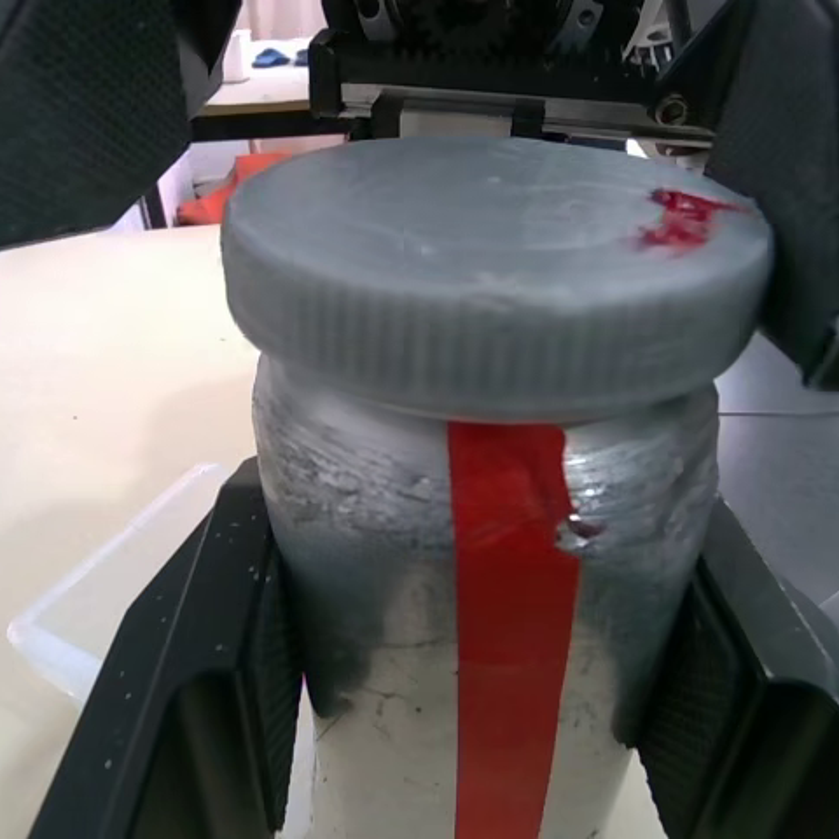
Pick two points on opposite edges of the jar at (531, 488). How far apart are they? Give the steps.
Real size ~ 4.2 cm
Endpoints: (264, 488), (715, 488)
Size in the image = 715 - 264 = 451 px
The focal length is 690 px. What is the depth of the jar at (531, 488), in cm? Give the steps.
Distance = focal length * real size / size in the image = 690 * 4.2 / 451 = 6.4 cm
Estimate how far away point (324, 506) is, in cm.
6.1
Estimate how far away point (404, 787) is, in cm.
7.4
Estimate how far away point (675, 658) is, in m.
0.070
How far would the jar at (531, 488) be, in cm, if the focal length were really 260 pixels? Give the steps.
Distance = focal length * real size / size in the image = 260 * 4.2 / 451 = 2.4 cm
